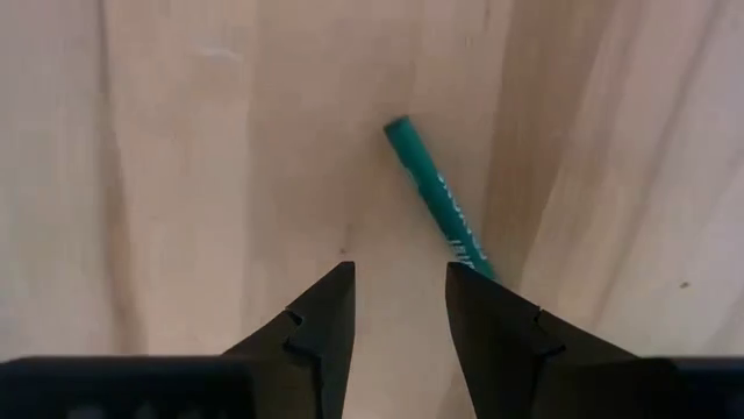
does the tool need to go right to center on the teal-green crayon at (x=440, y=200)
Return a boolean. true
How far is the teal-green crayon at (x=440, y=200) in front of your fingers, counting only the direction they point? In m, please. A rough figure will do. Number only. 0.01
